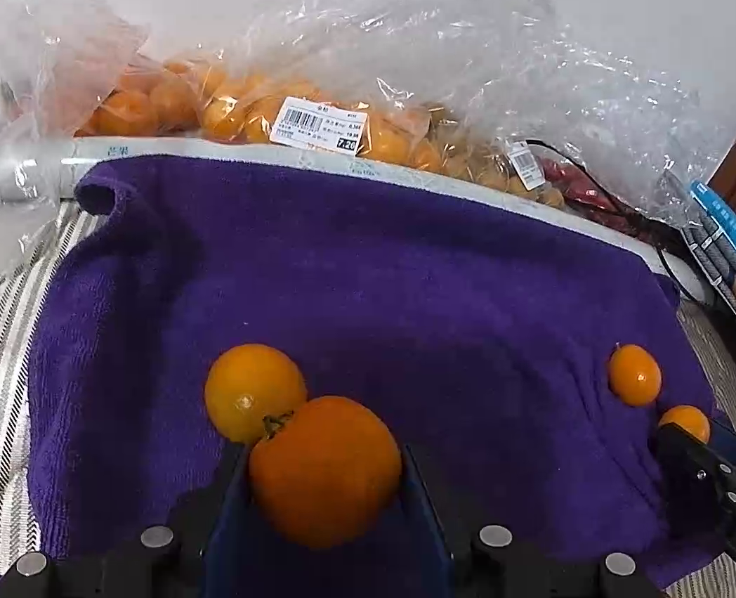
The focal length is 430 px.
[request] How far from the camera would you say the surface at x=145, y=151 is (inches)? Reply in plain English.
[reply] The camera sees the surface at x=145, y=151 at a depth of 7.3 in.
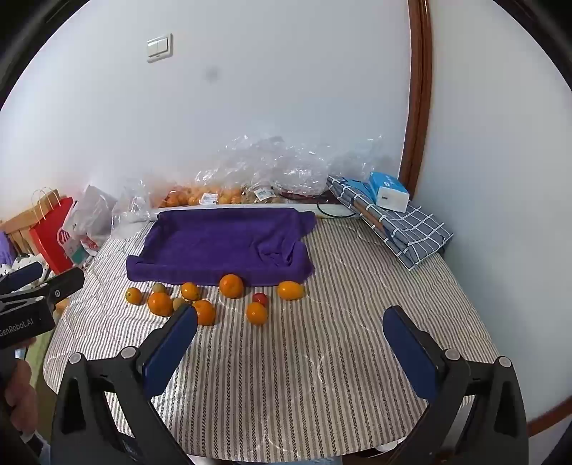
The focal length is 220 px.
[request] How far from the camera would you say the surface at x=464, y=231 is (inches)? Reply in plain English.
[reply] The camera sees the surface at x=464, y=231 at a depth of 17.5 in.
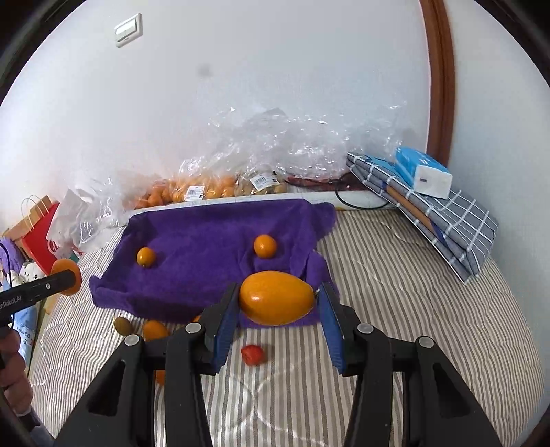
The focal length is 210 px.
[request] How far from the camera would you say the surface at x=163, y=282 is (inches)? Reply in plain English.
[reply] The camera sees the surface at x=163, y=282 at a depth of 11.1 in.
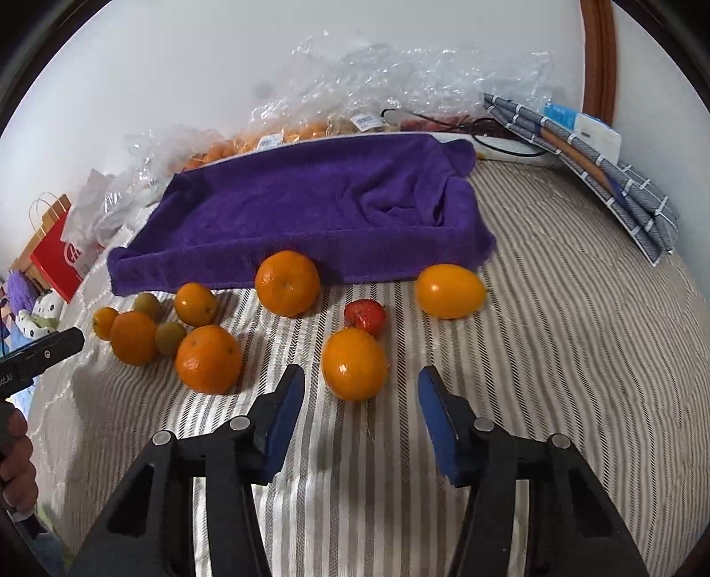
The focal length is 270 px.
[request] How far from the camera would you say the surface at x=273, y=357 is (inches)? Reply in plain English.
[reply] The camera sees the surface at x=273, y=357 at a depth of 6.1 in.
